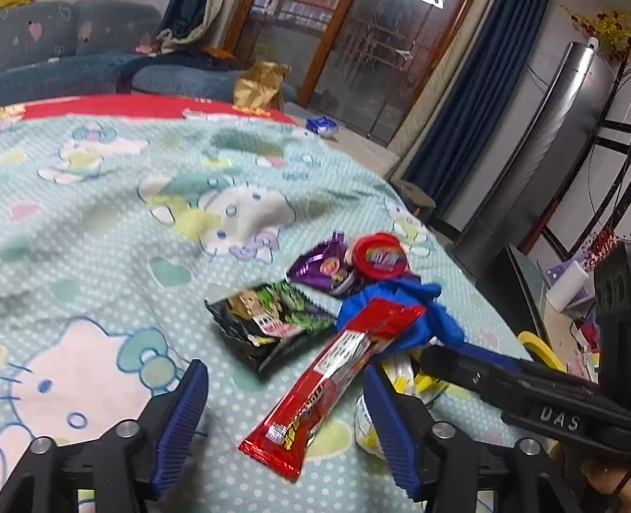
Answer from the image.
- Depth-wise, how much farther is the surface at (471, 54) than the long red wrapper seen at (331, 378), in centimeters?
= 140.6
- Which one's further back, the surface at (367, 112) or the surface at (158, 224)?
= surface at (367, 112)
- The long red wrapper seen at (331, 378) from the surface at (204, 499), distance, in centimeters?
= 7.8
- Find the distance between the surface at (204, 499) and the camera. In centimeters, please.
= 8.9
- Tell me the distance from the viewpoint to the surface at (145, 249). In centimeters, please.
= 17.3
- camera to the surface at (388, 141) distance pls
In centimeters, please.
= 233.6
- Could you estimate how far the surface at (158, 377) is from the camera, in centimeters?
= 12.2
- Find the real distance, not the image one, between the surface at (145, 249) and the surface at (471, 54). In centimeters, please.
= 221.6
